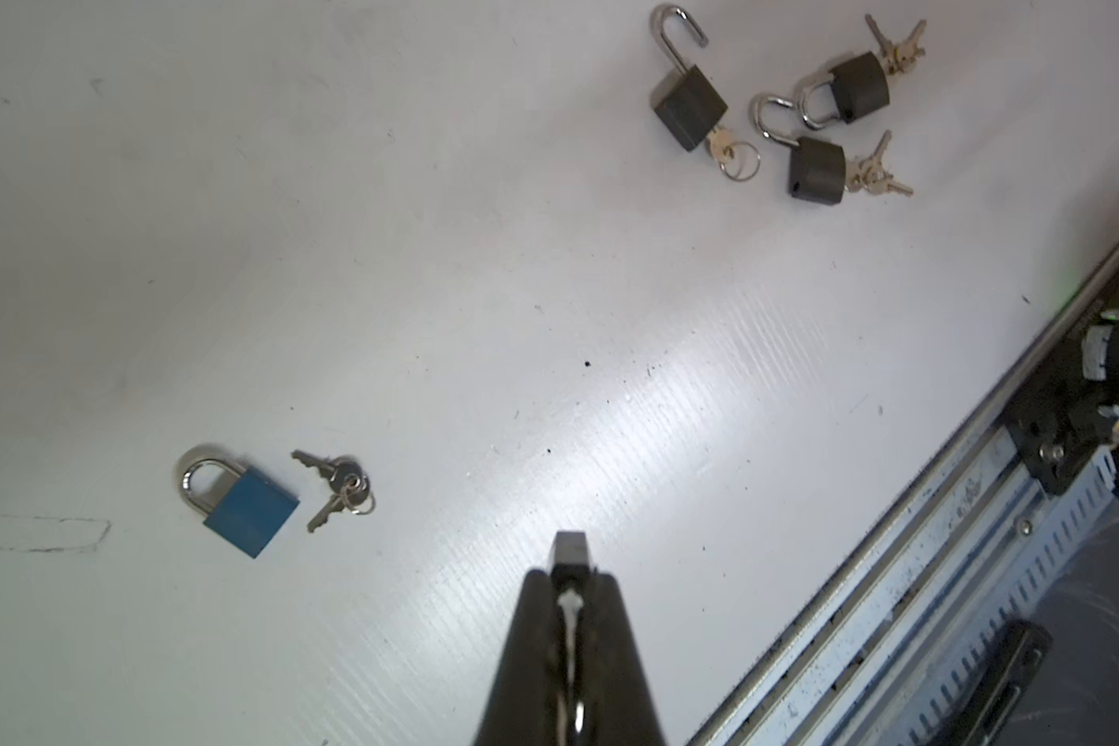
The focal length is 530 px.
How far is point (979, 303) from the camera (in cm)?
34.7
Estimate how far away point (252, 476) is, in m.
0.21
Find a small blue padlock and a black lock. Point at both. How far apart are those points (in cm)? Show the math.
Small blue padlock: at (252, 511), depth ≈ 21.1 cm
Black lock: at (688, 106), depth ≈ 27.0 cm
Offset in the image plane ≈ 25.4 cm
Depth offset = 27.0 − 21.1 = 5.9 cm
Total distance = √(offset in the image plane² + depth offset²) = √(25.4² + 5.9²) = 26.1 cm
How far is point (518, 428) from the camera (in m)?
0.25
